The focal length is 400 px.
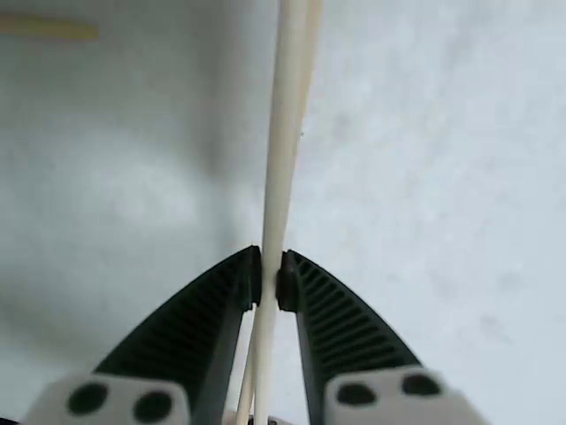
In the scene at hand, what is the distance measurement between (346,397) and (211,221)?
8.8cm

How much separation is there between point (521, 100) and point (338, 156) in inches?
2.22

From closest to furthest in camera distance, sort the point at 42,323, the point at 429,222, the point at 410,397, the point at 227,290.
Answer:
the point at 410,397 < the point at 227,290 < the point at 429,222 < the point at 42,323

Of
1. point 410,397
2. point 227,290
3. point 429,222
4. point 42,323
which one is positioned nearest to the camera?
point 410,397

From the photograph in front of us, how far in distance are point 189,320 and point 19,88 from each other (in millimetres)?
94

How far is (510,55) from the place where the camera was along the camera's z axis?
0.371ft

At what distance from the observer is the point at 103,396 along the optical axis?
2.88 inches

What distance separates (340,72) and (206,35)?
4.0 cm

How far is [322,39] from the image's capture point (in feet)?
0.373

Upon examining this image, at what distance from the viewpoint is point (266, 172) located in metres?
0.136

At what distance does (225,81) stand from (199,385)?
85 mm

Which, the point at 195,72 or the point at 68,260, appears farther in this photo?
the point at 68,260

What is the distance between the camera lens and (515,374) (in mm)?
181

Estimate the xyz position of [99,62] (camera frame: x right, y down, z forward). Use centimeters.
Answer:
(-5.7, -4.5, 12.0)

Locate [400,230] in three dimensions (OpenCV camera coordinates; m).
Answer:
(0.040, 0.006, 0.146)

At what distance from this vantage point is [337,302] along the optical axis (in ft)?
0.351

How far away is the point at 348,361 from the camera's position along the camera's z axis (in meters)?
0.088

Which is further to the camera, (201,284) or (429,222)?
(429,222)

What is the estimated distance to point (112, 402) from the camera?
72mm

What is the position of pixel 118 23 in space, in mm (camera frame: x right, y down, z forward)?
(-49, -54, 114)

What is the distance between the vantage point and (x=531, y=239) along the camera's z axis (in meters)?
0.145

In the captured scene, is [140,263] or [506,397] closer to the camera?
[140,263]

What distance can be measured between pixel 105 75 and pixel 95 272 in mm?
81
